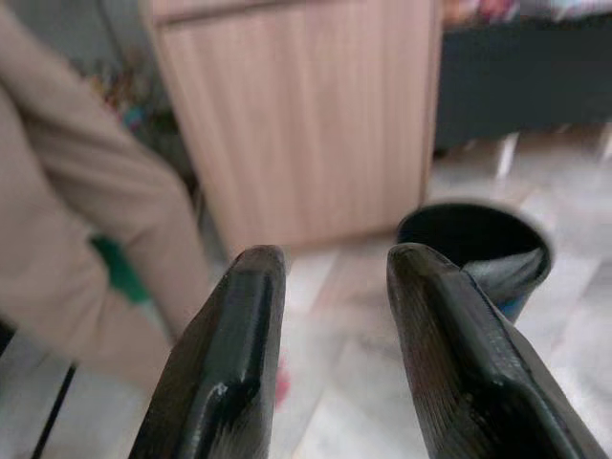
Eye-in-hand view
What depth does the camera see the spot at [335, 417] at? The depth is 820 mm.
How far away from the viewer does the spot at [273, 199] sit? Its depth is about 1020 mm.
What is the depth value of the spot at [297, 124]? Its depth is about 904 mm.
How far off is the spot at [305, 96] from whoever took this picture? The depth is 866 mm.
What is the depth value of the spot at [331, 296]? Maybe 1061 mm.
